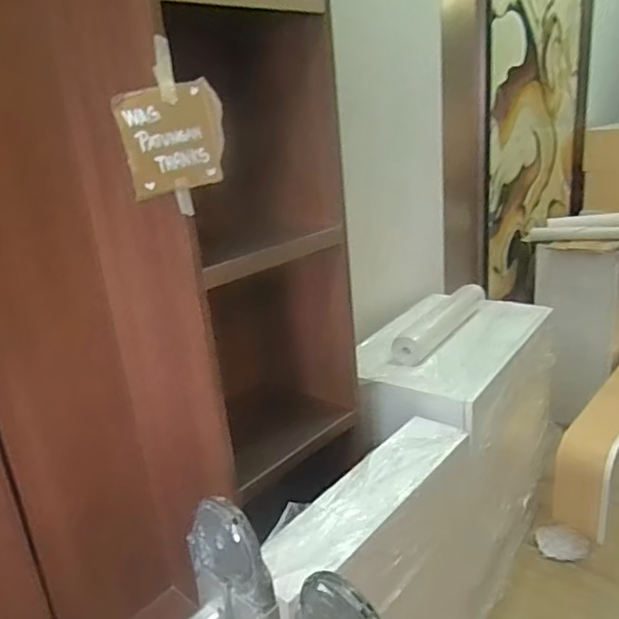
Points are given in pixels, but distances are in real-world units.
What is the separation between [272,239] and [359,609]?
0.962 metres

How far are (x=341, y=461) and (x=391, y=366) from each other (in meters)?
0.301

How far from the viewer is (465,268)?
2.541 metres

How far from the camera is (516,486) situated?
196.4 cm

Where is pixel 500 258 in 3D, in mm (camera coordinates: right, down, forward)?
(904, -242, 2706)

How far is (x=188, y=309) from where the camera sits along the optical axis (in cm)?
109.7

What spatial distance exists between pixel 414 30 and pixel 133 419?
1.605 m

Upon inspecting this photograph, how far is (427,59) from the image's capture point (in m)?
2.066

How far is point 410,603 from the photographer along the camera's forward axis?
1442 mm

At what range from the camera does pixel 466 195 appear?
2.467m

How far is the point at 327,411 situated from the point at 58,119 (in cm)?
92.6

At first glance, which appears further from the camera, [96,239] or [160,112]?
[96,239]

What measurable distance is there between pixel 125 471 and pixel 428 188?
1.538 m

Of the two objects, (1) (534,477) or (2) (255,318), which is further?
(1) (534,477)

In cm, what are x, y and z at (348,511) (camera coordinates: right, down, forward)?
(8.1, 41.9, 118.5)

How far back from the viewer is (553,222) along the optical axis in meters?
2.689

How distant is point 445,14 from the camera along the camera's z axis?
2.135m

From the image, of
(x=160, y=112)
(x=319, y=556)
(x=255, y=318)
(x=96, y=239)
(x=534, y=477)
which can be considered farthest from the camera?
(x=534, y=477)

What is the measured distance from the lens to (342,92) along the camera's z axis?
2.098 m

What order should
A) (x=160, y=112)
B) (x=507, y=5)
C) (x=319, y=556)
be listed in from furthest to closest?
(x=507, y=5)
(x=319, y=556)
(x=160, y=112)

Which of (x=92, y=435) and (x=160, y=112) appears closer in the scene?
(x=160, y=112)

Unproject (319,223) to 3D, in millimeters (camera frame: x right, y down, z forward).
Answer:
(23, -198, 1308)

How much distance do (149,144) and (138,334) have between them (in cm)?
50.5
